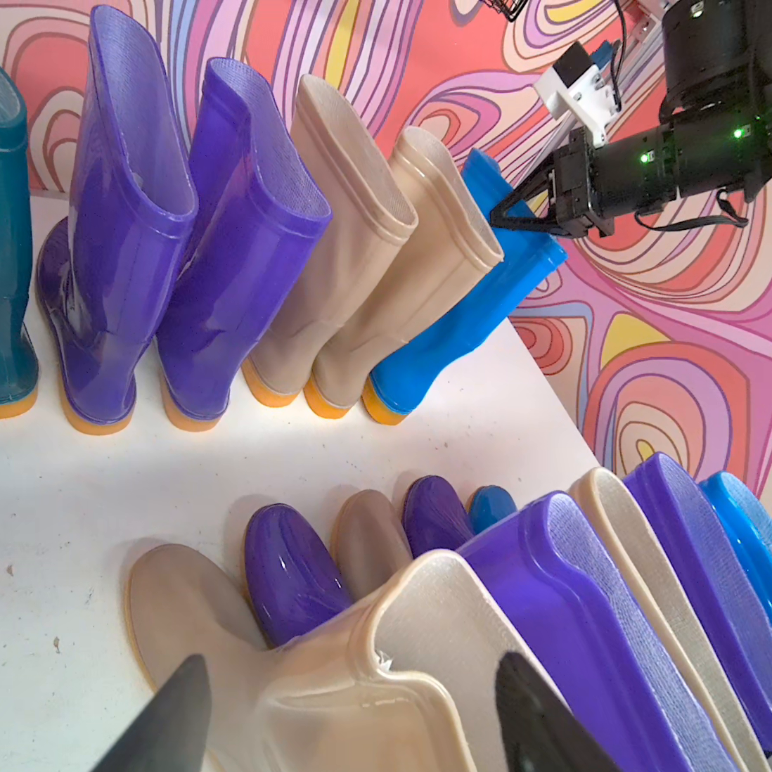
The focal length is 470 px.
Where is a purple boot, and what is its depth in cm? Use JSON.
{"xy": [108, 265], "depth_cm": 28.1}
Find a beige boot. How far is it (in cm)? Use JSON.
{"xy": [610, 507], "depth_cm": 28.9}
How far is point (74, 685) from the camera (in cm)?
33.5
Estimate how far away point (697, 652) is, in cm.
25.4
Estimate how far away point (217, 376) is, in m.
0.420
